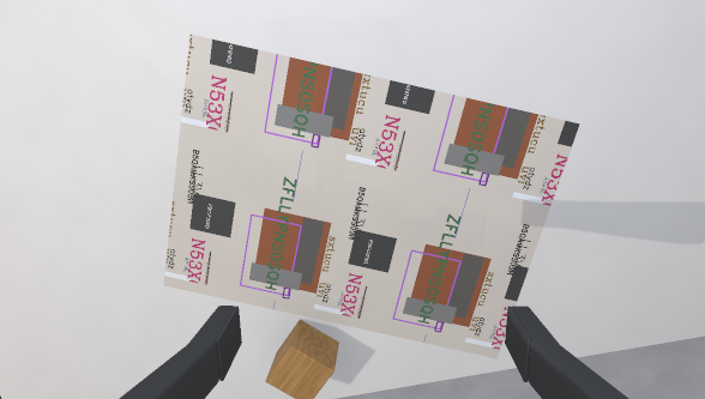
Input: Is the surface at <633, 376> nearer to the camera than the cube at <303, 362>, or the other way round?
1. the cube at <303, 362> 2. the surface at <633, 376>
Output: 1.
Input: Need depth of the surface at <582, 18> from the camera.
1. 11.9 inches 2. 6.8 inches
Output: 1.
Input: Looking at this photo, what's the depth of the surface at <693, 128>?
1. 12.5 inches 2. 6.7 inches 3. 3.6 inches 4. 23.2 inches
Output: 1.
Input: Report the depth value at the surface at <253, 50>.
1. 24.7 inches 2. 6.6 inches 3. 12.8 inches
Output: 3.
